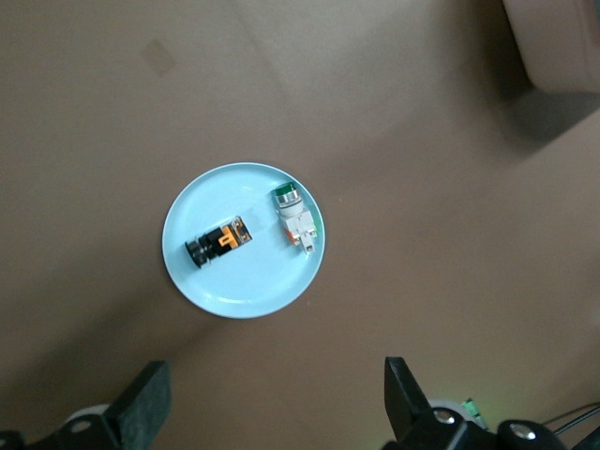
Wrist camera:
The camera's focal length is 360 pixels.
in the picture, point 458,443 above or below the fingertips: below
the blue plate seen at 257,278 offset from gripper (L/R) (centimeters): left by 4.6
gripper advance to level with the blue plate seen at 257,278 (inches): 11.1
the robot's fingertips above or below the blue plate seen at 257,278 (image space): below
